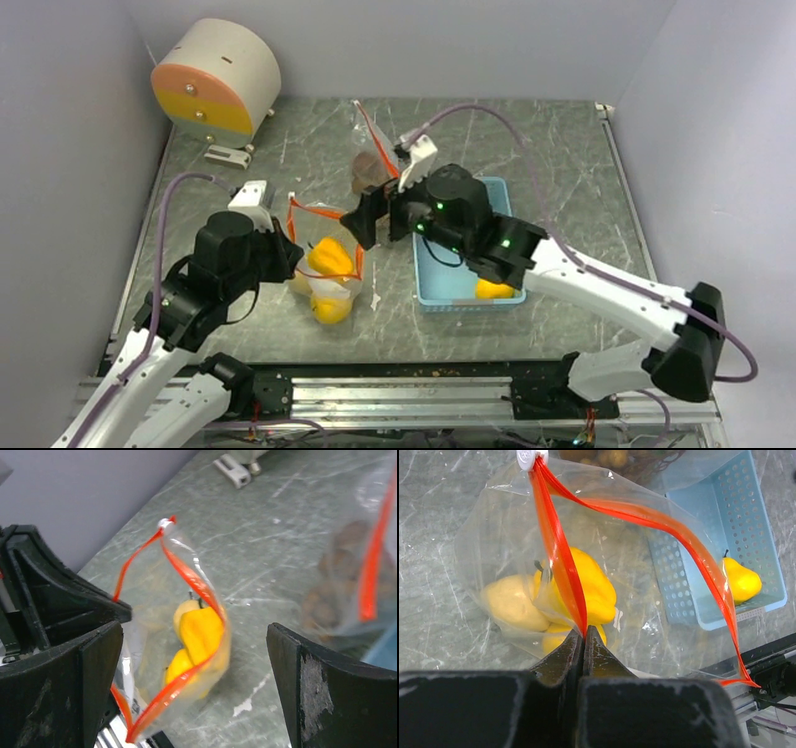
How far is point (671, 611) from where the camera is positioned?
408mm

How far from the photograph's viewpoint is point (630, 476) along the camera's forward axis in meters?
0.345

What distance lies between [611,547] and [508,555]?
0.527 feet

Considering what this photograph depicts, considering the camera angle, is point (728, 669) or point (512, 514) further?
point (728, 669)

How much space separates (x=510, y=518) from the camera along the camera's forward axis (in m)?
0.343

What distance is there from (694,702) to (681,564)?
347mm

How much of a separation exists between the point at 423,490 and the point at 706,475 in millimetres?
470

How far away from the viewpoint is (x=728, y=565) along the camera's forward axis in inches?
17.44

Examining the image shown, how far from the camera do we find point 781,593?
0.416 meters

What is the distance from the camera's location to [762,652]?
1.665ft

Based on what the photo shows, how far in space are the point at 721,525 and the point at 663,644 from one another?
0.282 meters

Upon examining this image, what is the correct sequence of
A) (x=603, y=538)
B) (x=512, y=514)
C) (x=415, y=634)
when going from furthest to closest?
(x=603, y=538)
(x=512, y=514)
(x=415, y=634)

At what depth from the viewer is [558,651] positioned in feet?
0.350

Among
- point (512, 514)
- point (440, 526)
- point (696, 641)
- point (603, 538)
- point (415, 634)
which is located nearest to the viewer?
point (415, 634)

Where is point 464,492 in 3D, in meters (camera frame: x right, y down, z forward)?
(-0.178, -0.146, 0.324)

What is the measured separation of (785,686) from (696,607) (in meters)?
0.318

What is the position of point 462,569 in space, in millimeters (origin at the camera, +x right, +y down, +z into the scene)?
(-175, -41, 312)

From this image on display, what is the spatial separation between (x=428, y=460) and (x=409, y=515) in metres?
0.079

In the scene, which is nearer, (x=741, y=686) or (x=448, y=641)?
(x=448, y=641)

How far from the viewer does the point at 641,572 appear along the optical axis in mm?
412

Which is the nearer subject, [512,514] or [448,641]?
[448,641]

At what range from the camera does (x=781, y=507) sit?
0.583m

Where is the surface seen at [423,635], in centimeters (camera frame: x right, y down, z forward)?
(-20.9, 4.2, 28.9)
